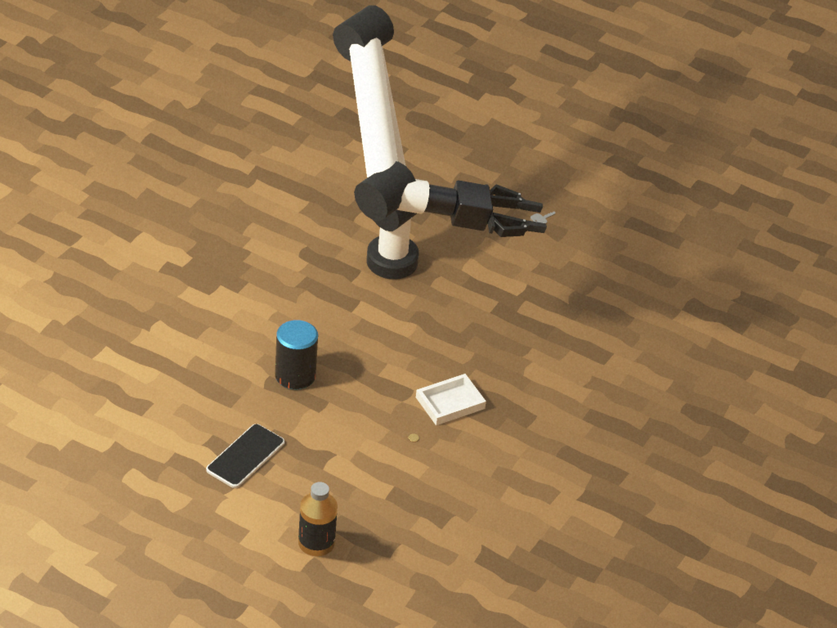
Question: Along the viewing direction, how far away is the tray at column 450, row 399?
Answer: about 4.25 m

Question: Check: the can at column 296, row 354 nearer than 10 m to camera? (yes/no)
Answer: yes

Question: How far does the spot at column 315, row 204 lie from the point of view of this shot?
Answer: about 4.61 m

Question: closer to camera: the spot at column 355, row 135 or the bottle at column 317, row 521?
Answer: the bottle at column 317, row 521

